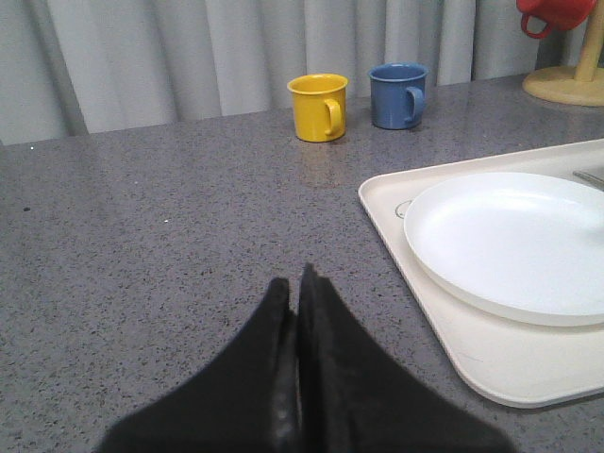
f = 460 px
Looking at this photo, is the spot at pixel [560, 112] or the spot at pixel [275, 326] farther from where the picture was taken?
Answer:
Of the spot at pixel [560, 112] and the spot at pixel [275, 326], the one farther from the camera is the spot at pixel [560, 112].
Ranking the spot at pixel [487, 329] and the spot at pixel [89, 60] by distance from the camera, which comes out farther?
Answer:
Of the spot at pixel [487, 329] and the spot at pixel [89, 60], the one farther from the camera is the spot at pixel [89, 60].
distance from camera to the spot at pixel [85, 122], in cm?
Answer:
The camera sees the spot at pixel [85, 122] at a depth of 68.8 cm.
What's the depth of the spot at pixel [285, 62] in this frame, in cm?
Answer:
The camera is separated from the spot at pixel [285, 62] by 70.6 cm.
